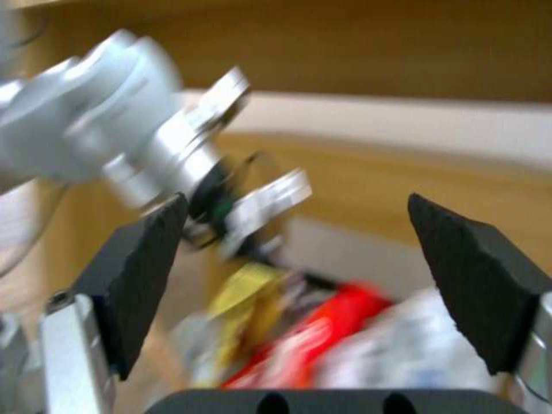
For the log: distance between the surface at (474, 324) and the surface at (471, 324)? Use mm.
About 2 mm apart.
How distant is the surface at (485, 279) from the surface at (490, 337)? Use mm.
Somewhere around 13 mm.
Please compute the straight-line distance between the surface at (510, 321) and the surface at (468, 289). Use mm.
My estimate is 15 mm.
Depth to the surface at (471, 324), please. Use mm.
It's 89 mm away.
camera to the surface at (522, 292) distance pls
Use mm.
Close to 71 mm.
Estimate the camera's range to the surface at (485, 279). Use mm.
The surface at (485, 279) sits about 82 mm away.
depth from camera for the surface at (510, 321)
Use mm.
Somewhere near 74 mm.
